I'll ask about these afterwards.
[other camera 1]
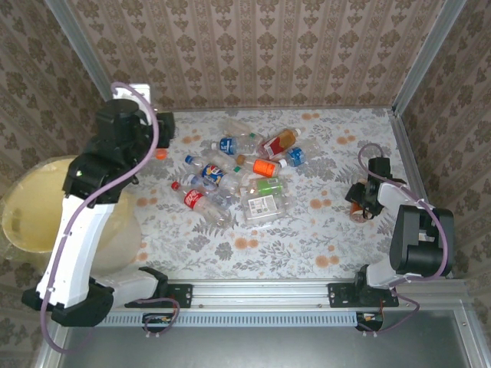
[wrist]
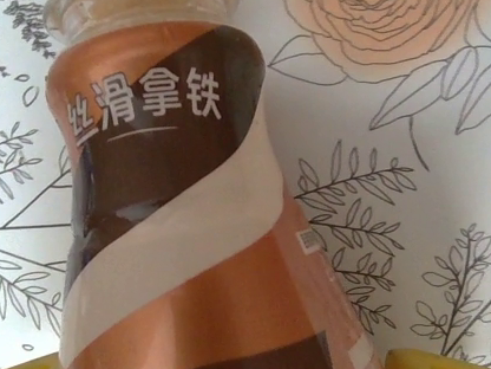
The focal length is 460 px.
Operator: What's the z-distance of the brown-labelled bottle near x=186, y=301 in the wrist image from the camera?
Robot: 6.4 centimetres
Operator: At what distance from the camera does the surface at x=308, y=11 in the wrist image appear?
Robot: 9.6 centimetres
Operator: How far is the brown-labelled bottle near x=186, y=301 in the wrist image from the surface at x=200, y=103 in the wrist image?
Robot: 3.0 centimetres
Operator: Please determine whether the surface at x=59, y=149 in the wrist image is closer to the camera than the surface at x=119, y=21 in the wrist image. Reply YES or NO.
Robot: NO
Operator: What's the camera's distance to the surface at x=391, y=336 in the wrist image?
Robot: 10.3 centimetres
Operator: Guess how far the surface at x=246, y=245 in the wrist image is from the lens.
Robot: 6.8 centimetres
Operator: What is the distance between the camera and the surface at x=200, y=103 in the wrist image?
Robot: 7.2 centimetres
